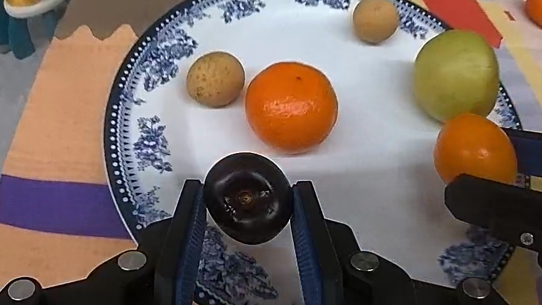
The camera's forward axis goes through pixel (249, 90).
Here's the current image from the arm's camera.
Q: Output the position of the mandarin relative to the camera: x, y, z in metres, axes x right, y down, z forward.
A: (0.017, 0.003, 0.146)
